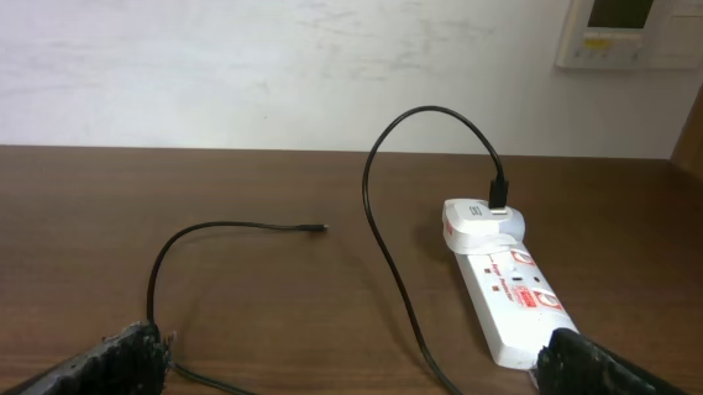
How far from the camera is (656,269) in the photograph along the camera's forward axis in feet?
1.315

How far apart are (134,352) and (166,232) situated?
37.7cm

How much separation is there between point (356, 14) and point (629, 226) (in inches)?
17.20

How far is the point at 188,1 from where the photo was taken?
52.4cm

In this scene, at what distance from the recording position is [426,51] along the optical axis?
0.564 m

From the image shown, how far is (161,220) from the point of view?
17.58 inches

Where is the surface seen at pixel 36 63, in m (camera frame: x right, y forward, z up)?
(-0.433, 0.552, 0.184)

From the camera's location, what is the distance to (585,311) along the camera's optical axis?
0.346 metres

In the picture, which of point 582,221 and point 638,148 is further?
point 638,148

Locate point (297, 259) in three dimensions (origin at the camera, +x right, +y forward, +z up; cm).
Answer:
(-5.3, 39.5, -6.1)

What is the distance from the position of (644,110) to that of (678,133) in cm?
8.5

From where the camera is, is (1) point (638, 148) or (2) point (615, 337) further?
(1) point (638, 148)

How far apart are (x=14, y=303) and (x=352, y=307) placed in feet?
0.921

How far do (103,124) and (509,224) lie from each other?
0.582 meters

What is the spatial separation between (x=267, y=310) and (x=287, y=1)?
40.1cm

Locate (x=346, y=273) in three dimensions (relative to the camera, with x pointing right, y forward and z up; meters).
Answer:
(-0.004, 0.381, -0.072)

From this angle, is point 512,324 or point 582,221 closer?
point 512,324

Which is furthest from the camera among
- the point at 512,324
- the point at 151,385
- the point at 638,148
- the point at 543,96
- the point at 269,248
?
the point at 638,148

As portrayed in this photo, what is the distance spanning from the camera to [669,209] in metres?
0.516

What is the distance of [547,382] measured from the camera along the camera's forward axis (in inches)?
3.66

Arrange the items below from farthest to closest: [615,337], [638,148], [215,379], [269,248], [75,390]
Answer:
[638,148] → [269,248] → [615,337] → [215,379] → [75,390]

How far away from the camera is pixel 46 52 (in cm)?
54.6

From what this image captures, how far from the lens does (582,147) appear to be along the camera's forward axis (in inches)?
25.52
